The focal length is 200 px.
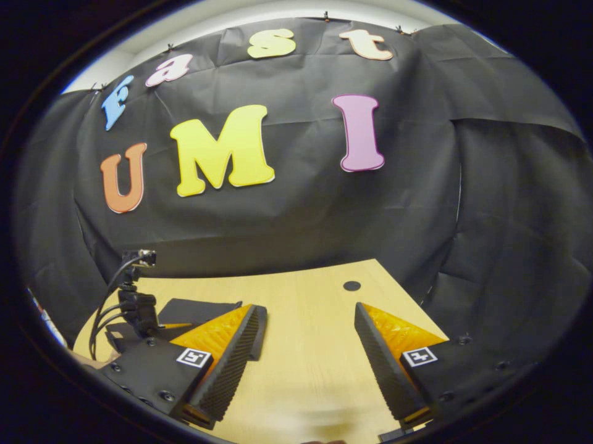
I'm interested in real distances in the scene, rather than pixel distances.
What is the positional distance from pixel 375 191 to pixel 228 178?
0.529m

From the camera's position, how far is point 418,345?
68 mm

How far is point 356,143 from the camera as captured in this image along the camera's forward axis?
608 millimetres

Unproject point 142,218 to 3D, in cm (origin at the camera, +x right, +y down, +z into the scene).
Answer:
(-71.4, -2.3, 72.3)

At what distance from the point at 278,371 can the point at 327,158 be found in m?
0.716

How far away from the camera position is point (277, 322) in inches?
20.18

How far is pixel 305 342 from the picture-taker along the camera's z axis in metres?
0.415

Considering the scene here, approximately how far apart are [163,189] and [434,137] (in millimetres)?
1116

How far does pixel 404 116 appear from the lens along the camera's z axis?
1.849ft

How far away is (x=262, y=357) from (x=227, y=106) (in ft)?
3.042

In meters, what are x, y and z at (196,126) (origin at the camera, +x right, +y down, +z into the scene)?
(-0.395, -0.425, 0.631)

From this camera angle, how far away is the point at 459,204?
0.632m

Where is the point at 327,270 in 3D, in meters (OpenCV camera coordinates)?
(0.118, 0.210, 0.734)

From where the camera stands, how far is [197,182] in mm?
683

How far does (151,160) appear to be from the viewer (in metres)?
0.663

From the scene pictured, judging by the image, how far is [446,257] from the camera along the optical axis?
71.8 cm

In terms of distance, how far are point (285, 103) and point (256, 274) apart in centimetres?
76.7

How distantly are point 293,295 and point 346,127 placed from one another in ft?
2.183
